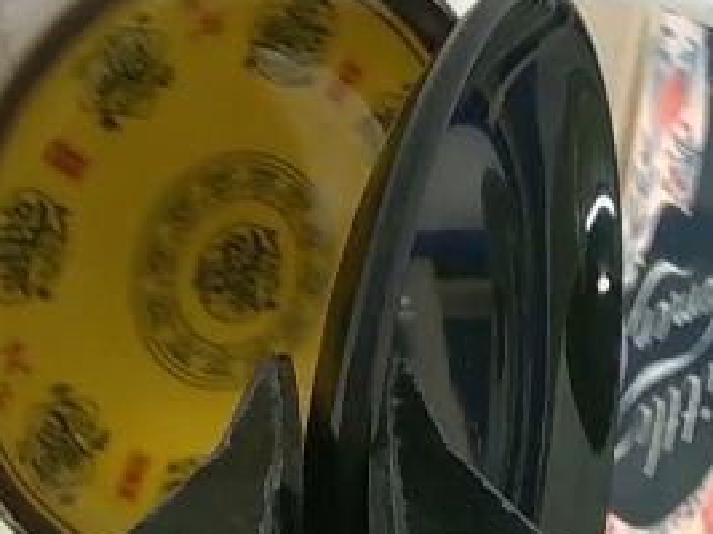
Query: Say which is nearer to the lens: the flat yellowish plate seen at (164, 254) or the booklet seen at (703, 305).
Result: That's the flat yellowish plate.
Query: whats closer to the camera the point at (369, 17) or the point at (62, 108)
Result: It's the point at (62, 108).
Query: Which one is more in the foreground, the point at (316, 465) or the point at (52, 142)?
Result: The point at (316, 465) sits closer.
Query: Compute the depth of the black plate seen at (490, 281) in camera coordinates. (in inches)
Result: Maybe 7.9 inches.
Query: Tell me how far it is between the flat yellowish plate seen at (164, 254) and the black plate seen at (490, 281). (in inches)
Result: It's about 2.8 inches.
